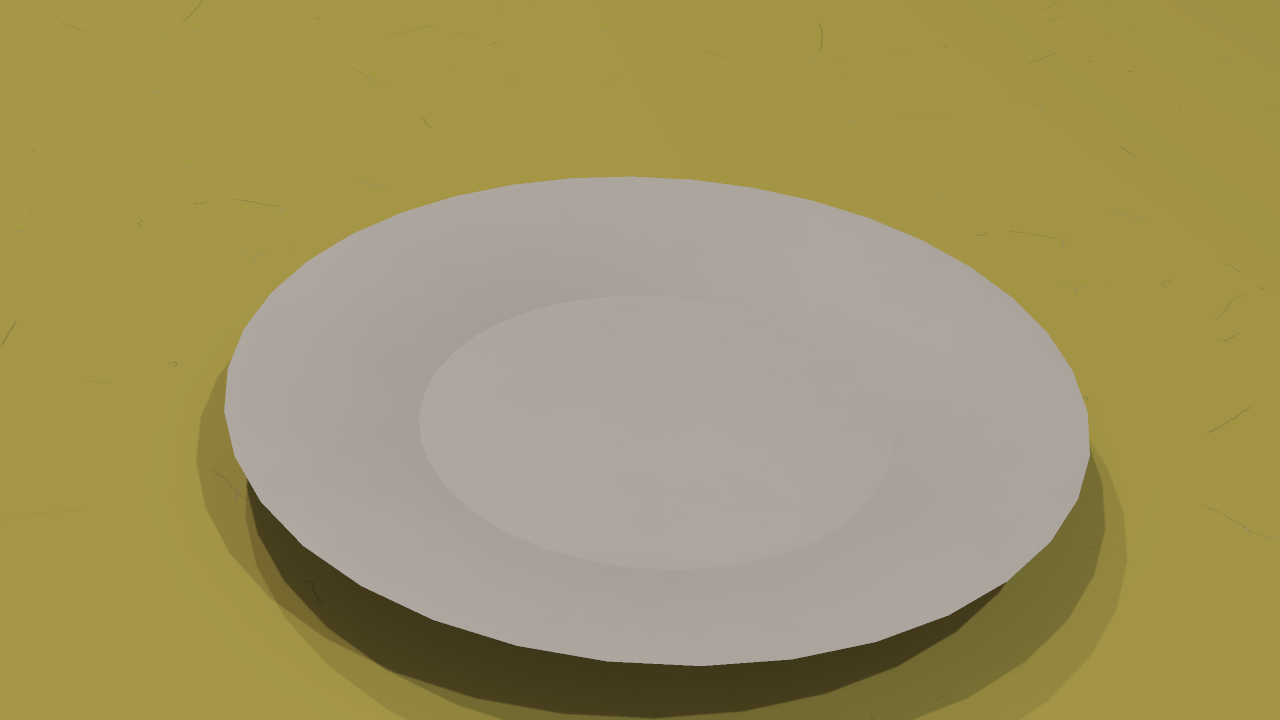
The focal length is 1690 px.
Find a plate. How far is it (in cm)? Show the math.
Location: (657, 421)
Endpoints: (225, 399), (1088, 442)
Size in pixels = √((1088 − 225)² + (442 − 399)²) = 864 px
Actual size ≈ 16.8 cm
Distance = focal length × actual size / size in pixels = 1690 × 16.8 / 864 = 32.9 cm
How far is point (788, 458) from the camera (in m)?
0.340
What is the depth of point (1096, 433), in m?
0.360
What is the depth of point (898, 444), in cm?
34.5
